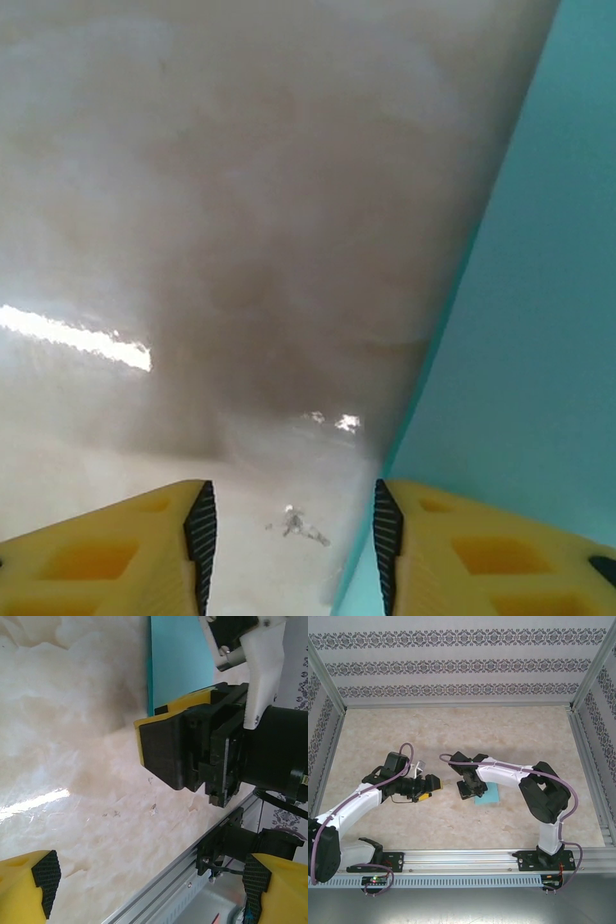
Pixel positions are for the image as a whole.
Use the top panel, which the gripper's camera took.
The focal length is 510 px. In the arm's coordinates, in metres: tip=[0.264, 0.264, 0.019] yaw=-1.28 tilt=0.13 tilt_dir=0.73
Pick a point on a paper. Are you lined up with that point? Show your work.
Paper: at (575, 322)
Where the gripper would land: (298, 465)
Gap right in the image ≈ 0.050 m
Gap up in the image ≈ 0.032 m
Image right, in the arm's axes = (cos(yaw), sin(yaw)) = (cos(-1.28), sin(-1.28)) = (0.287, -0.958)
Image up, in the arm's axes = (-sin(yaw), cos(yaw)) = (0.958, 0.287)
Move = gap right · image right + gap up · image up = 0.050 · (0.287, -0.958) + 0.032 · (0.958, 0.287) = (0.045, -0.039) m
New position = tip + move = (0.264, 0.264) + (0.045, -0.039) = (0.309, 0.225) m
Distance to move = √(0.045² + (-0.039)²) = 0.060 m
Lined up (within 0.02 m)? 0.060 ≥ 0.02, so no
